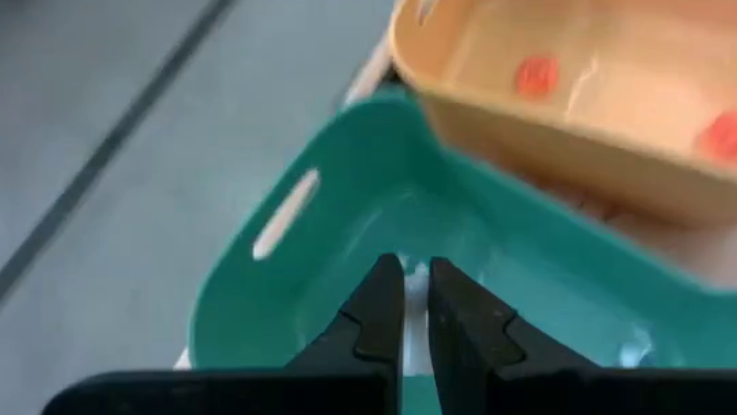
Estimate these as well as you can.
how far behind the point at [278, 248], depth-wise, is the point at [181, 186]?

Close to 1.07 m.

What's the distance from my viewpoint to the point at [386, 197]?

About 0.25 m.

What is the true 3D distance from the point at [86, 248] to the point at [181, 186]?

My estimate is 0.33 m.

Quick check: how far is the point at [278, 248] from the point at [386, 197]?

The distance is about 0.07 m.

